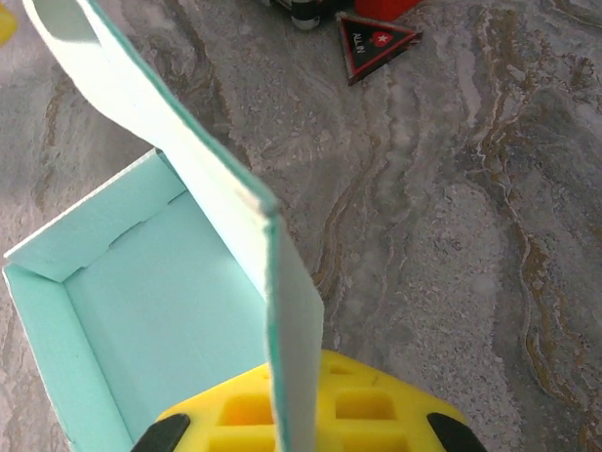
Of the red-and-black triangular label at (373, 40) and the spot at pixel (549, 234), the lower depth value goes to the spot at pixel (549, 234).
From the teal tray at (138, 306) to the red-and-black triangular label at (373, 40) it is 244 millimeters.
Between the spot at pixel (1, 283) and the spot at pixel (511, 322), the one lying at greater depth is the spot at pixel (1, 283).
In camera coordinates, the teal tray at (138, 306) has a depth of 221 millimeters.
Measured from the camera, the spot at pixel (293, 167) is 255 millimeters away.
